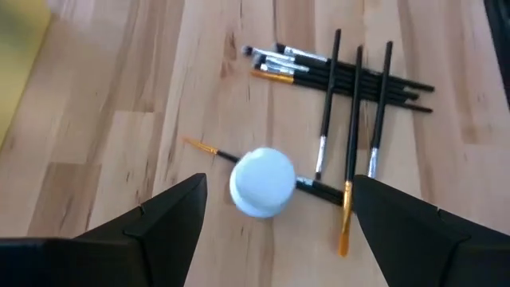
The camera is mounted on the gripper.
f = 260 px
What distance lies between the white cap and the tips of the gripper? Answer: 0.009 meters.
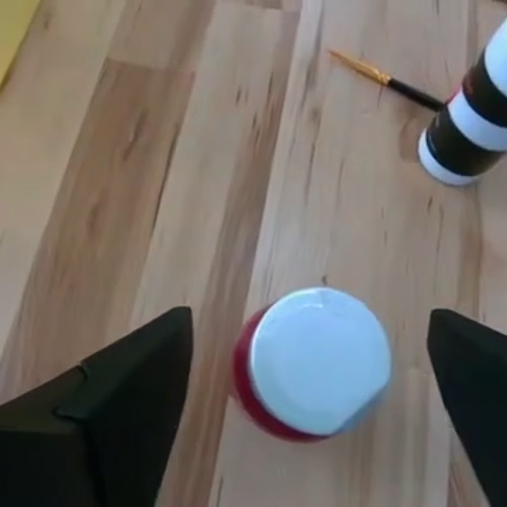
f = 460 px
What distance lies between the round white cap at pixel (320, 351) and the tips of the gripper? Answer: 0.025 meters.
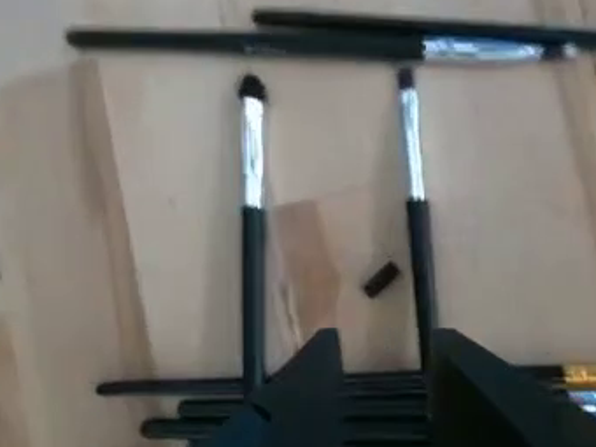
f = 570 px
What distance lies between the thin paintbrush at pixel (321, 21) and the tips of the gripper? Answer: 0.096 meters.
